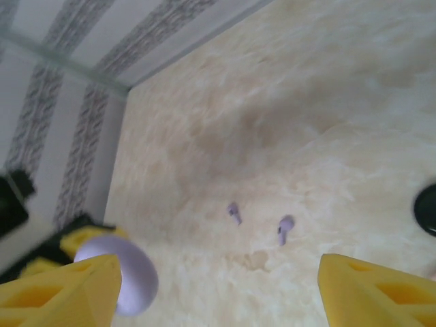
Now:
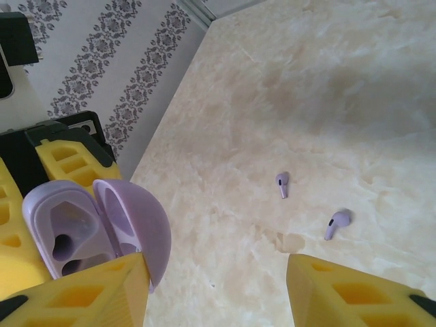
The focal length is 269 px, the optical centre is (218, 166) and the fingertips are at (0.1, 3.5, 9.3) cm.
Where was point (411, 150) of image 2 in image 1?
[313, 155]
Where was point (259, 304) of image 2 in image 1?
[251, 324]
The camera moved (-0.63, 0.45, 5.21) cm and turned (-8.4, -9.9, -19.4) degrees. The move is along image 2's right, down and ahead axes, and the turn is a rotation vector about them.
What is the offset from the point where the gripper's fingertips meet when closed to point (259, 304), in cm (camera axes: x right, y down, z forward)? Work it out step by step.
In image 1: (251, 324)
Lens distortion: small
Corrected for the turn = (251, 324) rotated by (8.4, 9.9, 19.4) degrees = (249, 287)
Shift in y = 287 - 304 = -17 px
Pixels from centre = 287 - 166 = 121 px
Depth = (focal length · move down - pixels from centre · move ahead) / shift = (269 · 0.45 - 121 · 5.21) / (-17) = (121.05 - 630.41) / (-17) = -509.36 / (-17) = 30.0 cm
Right of the camera ≈ 4.7 cm
Down from the camera ≈ 15.6 cm
Offset = (right, down, depth) - fingertips = (4.7, 15.6, 30.0) - (0.1, 3.5, 9.3) = (4.6, 12.1, 20.7) cm
Between the fingers? no
